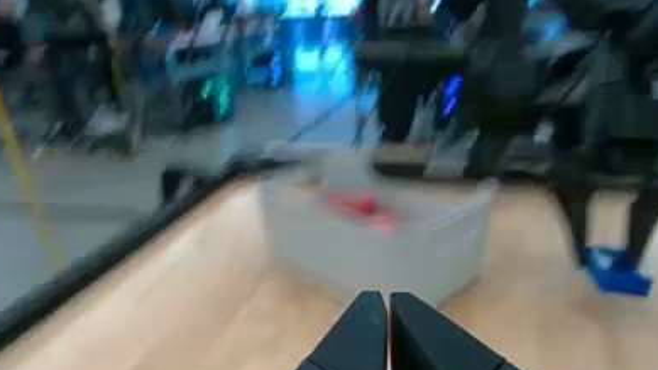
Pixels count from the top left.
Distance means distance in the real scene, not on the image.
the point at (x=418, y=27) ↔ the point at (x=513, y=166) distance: 0.6 m.
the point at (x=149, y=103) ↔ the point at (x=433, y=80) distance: 4.4 m.
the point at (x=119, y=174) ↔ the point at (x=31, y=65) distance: 1.7 m.
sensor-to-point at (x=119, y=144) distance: 4.6 m.
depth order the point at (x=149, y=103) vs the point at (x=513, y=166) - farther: The point at (x=149, y=103).
